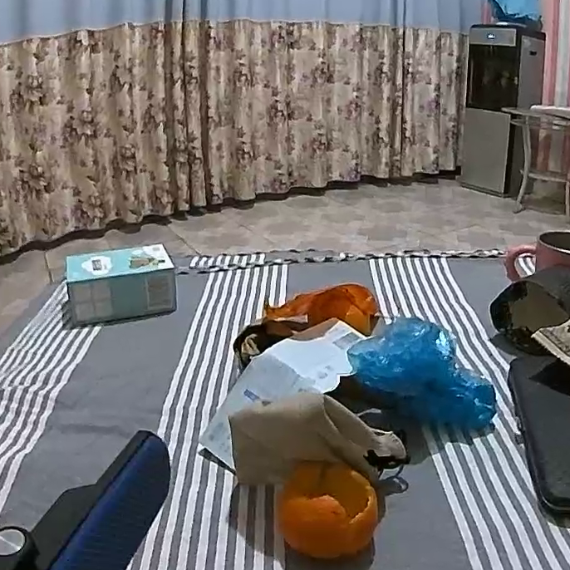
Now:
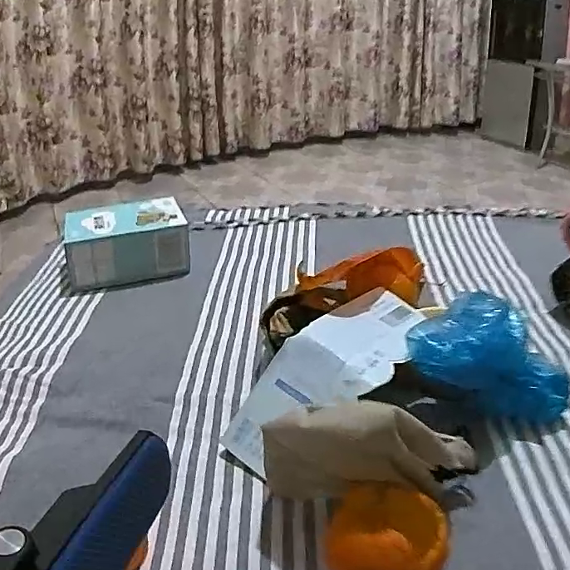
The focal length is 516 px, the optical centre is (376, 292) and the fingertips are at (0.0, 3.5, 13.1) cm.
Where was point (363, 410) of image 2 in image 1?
[303, 398]
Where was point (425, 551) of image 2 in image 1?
[355, 514]
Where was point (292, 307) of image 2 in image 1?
[260, 335]
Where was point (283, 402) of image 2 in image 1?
[247, 403]
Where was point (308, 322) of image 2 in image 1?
[271, 345]
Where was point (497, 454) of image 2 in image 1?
[430, 452]
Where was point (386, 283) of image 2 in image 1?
[340, 314]
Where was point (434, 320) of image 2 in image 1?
[373, 340]
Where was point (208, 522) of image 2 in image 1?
[186, 503]
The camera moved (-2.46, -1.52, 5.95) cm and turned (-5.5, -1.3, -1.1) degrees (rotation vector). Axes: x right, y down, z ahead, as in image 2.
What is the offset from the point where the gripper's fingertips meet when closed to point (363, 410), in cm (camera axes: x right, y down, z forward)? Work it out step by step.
In image 1: (303, 398)
Lens distortion: small
With the camera's turn undone = (303, 398) rotated by (5.5, 1.3, 1.1) degrees = (314, 346)
Disparity in y = 346 - 410 = -64 px
Pixels from centre = 346 - 292 = 54 px
Depth = (focal length · move down - pixels from centre · move ahead) / disparity = (516 · (-1.52) - 54 · 5.95) / (-64) = (-784.32 - 321.3) / (-64) = -1105.62 / (-64) = 17.3 cm
Right of the camera = (x - centre x) · depth / focal length = (363 - 376) · 17.3 / 516 = -0.4 cm
Down from the camera = (y - centre y) · depth / focal length = (410 - 292) · 17.3 / 516 = 4.0 cm
From the fingertips = (right, down, depth) - fingertips = (-0.4, 4.0, 17.3) - (0.0, 3.5, 13.1) = (-0.4, 0.5, 4.2) cm
Between the fingers? no
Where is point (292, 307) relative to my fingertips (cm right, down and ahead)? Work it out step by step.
In image 1: (260, 335)
Lens distortion: small
With the camera's turn undone = (260, 335) rotated by (5.5, 1.3, 1.1) degrees = (272, 283)
Disparity in y = 283 - 307 = -24 px
Pixels from centre = 283 - 292 = -9 px
Depth = (focal length · move down - pixels from centre · move ahead) / disparity = (516 · (-1.52) - (-9) · 5.95) / (-24) = (-784.32 - (-53.55)) / (-24) = -730.77 / (-24) = 30.4 cm
Right of the camera = (x - centre x) · depth / focal length = (292 - 376) · 30.4 / 516 = -4.9 cm
Down from the camera = (y - centre y) · depth / focal length = (307 - 292) · 30.4 / 516 = 0.9 cm
From the fingertips = (right, down, depth) - fingertips = (-4.9, 0.9, 30.4) - (0.0, 3.5, 13.1) = (-4.9, -2.6, 17.3) cm
Between the fingers? no
